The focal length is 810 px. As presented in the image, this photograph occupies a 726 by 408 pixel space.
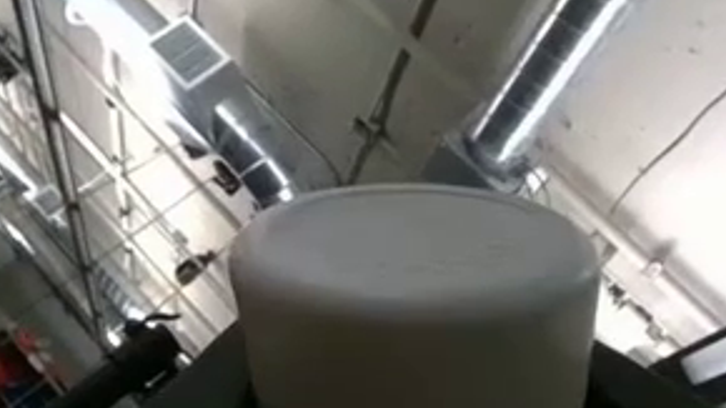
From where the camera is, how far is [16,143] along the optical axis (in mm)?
5787

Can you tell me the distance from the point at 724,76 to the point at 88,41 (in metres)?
3.491

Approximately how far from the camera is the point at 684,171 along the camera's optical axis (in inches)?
106.97

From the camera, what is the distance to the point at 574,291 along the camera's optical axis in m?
0.081

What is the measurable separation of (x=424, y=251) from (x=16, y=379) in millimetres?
6027

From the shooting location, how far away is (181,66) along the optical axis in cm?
385.2

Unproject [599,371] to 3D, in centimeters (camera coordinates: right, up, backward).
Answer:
(2.6, -1.8, -8.9)

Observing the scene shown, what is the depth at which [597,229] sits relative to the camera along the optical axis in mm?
3127

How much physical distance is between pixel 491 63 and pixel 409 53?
393 millimetres

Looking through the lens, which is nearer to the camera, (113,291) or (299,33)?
(299,33)

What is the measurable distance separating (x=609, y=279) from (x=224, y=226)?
8.962 ft

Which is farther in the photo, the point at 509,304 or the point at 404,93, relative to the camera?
the point at 404,93

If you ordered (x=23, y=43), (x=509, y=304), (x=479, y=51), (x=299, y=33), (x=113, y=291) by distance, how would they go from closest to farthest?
1. (x=509, y=304)
2. (x=479, y=51)
3. (x=299, y=33)
4. (x=23, y=43)
5. (x=113, y=291)

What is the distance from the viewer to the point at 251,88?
4080 millimetres

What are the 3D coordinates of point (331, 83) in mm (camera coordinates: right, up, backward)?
(-146, 543, -3688)

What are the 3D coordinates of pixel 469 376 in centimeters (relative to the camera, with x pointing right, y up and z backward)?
(1.0, -1.6, -7.7)

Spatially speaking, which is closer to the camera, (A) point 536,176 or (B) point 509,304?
(B) point 509,304

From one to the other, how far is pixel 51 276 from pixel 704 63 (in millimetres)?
4861

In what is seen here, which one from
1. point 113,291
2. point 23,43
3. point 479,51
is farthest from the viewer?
point 113,291

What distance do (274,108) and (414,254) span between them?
13.305ft

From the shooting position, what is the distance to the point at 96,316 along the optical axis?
599.7cm

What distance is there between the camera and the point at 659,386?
0.279ft

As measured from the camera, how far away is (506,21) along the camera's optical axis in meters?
2.751
